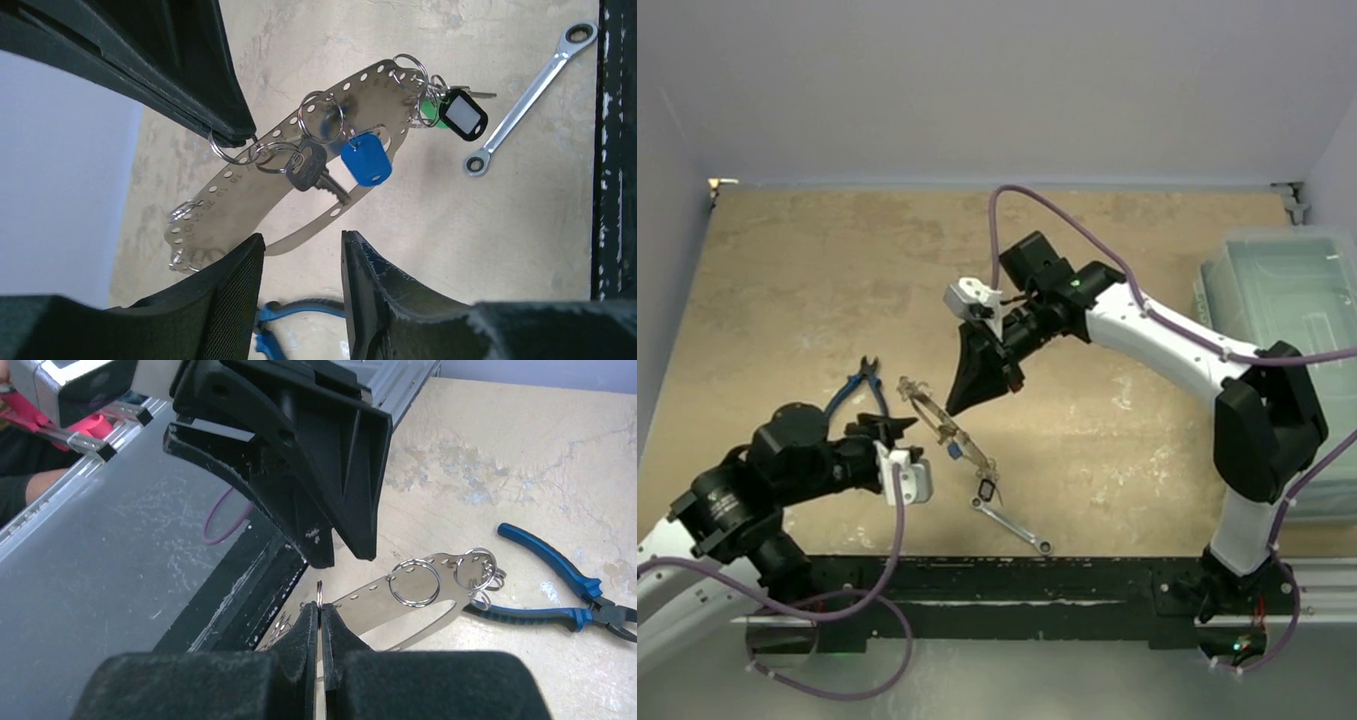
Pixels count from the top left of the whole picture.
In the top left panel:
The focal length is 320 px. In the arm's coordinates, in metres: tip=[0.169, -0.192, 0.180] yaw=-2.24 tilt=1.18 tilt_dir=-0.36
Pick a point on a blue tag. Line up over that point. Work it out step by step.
Blue tag: at (366, 159)
Spot straight below the gripper: (428, 247)
Error right in the picture ≈ 0.021 m (measured parallel to the ground, though from here the point appears left of the landing spot)
Error up in the picture ≈ 0.038 m
Picture right, in the arm's axes = (cos(yaw), sin(yaw)) = (cos(-2.24), sin(-2.24)) = (-0.620, -0.784)
Picture up, in the arm's axes = (-sin(yaw), cos(yaw)) = (0.784, -0.620)
Move = error right × picture right + error up × picture up = 0.021 × (-0.620, -0.784) + 0.038 × (0.784, -0.620) = (0.017, -0.040) m
Target = tip + move = (0.169, -0.192) + (0.017, -0.040) = (0.186, -0.232) m
Length of the move = √(0.017² + (-0.040)²) = 0.043 m
Lined up to begin with (within 0.02 m)? 0.043 ≥ 0.02, so no
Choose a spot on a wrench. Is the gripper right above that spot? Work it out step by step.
Wrench: at (530, 97)
Spot straight below the gripper: (428, 247)
Error right in the picture ≈ 0.092 m
Error up in the picture ≈ 0.114 m
Picture right, in the arm's axes = (cos(yaw), sin(yaw)) = (cos(-2.24), sin(-2.24)) = (-0.620, -0.784)
Picture up, in the arm's axes = (-sin(yaw), cos(yaw)) = (0.784, -0.620)
Move = error right × picture right + error up × picture up = 0.092 × (-0.620, -0.784) + 0.114 × (0.784, -0.620) = (0.032, -0.143) m
Target = tip + move = (0.169, -0.192) + (0.032, -0.143) = (0.201, -0.335) m
Length of the move = √(0.032² + (-0.143)²) = 0.147 m
Lined up (within 0.02 m)? 0.147 ≥ 0.02, so no
